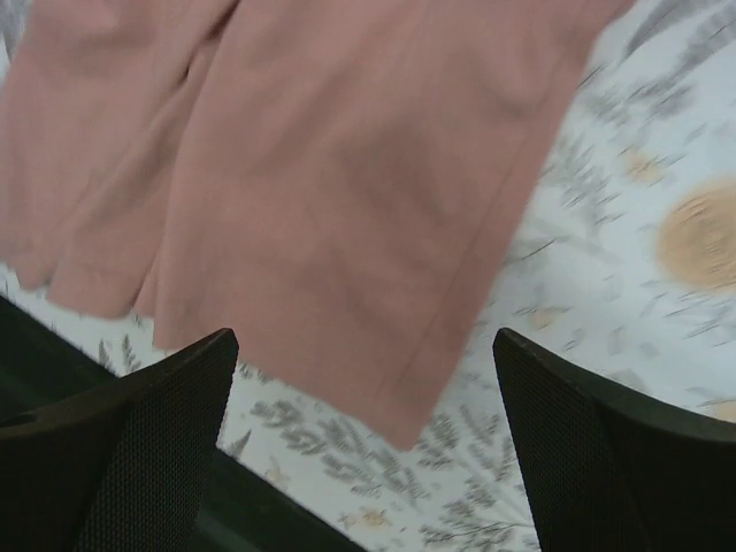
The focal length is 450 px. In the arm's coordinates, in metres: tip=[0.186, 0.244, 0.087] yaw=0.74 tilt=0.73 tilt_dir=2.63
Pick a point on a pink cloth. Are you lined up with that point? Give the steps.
Pink cloth: pixel (303, 175)
Where the gripper would land, going straight down: (408, 292)
Gap right in the image ≈ -0.054 m
Gap up in the image ≈ 0.057 m
Image right, in the arm's axes = (cos(yaw), sin(yaw)) = (cos(0.74), sin(0.74)) = (0.738, 0.674)
Image up, in the arm's axes = (-sin(yaw), cos(yaw)) = (-0.674, 0.738)
Move = gap right × image right + gap up × image up = -0.054 × (0.738, 0.674) + 0.057 × (-0.674, 0.738) = (-0.078, 0.006) m
New position = tip + move = (0.186, 0.244) + (-0.078, 0.006) = (0.108, 0.250) m
Length of the move = √((-0.078)² + 0.006²) = 0.078 m
Lined up (within 0.02 m)? 0.078 ≥ 0.02, so no
